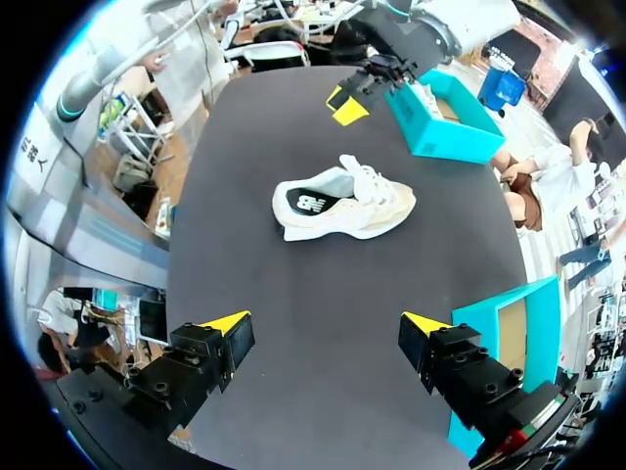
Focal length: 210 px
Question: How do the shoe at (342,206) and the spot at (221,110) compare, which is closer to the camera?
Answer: the shoe at (342,206)

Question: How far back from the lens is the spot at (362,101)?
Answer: The camera is 21.3 cm from the spot at (362,101).

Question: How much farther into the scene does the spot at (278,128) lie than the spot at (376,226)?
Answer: By about 13.3 cm.

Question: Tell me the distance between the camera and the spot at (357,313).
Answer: 37.2 cm or so.

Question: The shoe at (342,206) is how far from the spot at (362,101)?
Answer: It comes to 16.5 cm.

